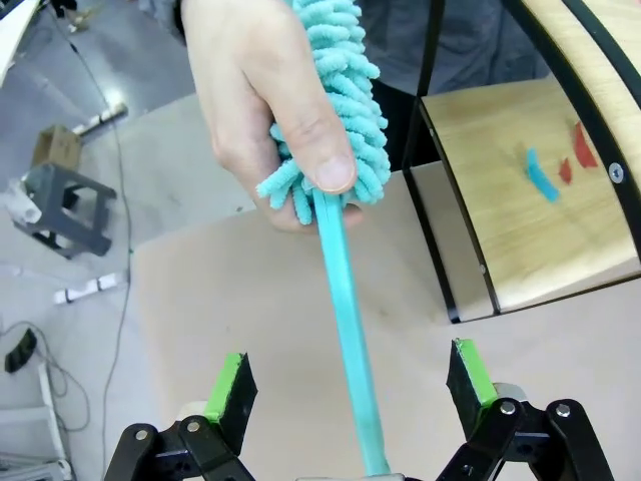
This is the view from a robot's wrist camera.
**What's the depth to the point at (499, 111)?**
29.4 cm.

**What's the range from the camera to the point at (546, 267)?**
The point at (546, 267) sits about 25.8 cm away.

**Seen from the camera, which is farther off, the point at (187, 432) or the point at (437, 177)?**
It's the point at (437, 177).

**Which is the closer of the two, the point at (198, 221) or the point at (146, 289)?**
The point at (146, 289), I think.

